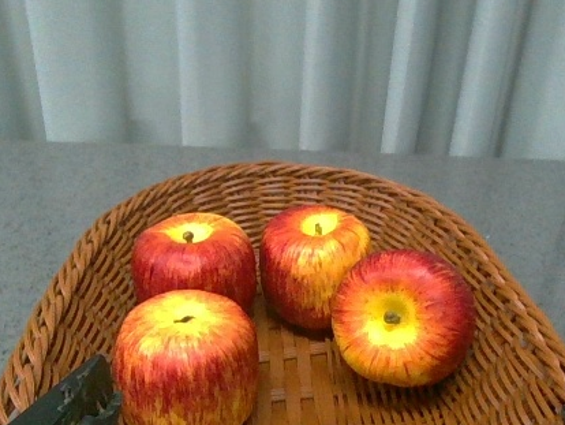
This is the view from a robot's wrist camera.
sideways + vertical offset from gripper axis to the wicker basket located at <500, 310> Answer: right: 10.5 cm, then down: 9.9 cm
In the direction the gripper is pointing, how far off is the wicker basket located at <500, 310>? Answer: 15.1 cm
